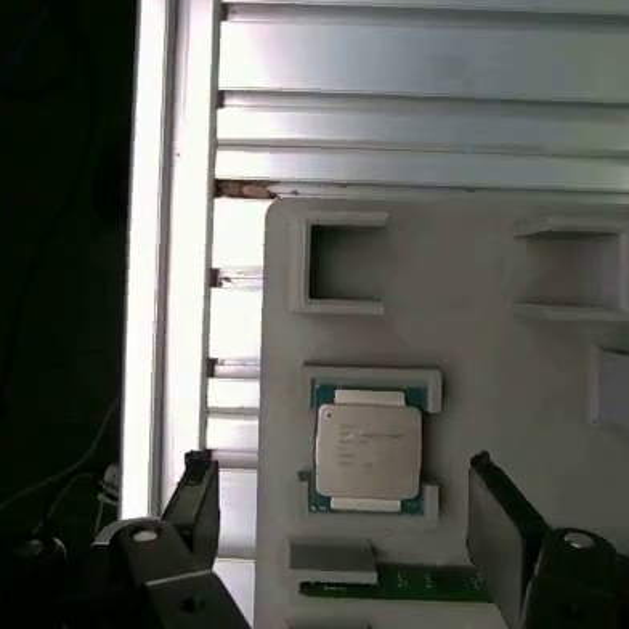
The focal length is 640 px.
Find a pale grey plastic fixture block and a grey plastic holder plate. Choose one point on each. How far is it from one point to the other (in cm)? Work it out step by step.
Pale grey plastic fixture block: at (578, 263), depth ≈ 27.1 cm
Grey plastic holder plate: at (450, 267), depth ≈ 27.4 cm
Gap in the image plane ≈ 5.5 cm
Depth gap = 27.4 - 27.1 = 0.3 cm
Distance = sqrt(gap in the image plane^2 + depth gap^2) = sqrt(5.5^2 + 0.3^2) = 5.5 cm
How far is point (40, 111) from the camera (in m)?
1.109
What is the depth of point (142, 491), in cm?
27.9
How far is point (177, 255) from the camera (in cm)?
28.4
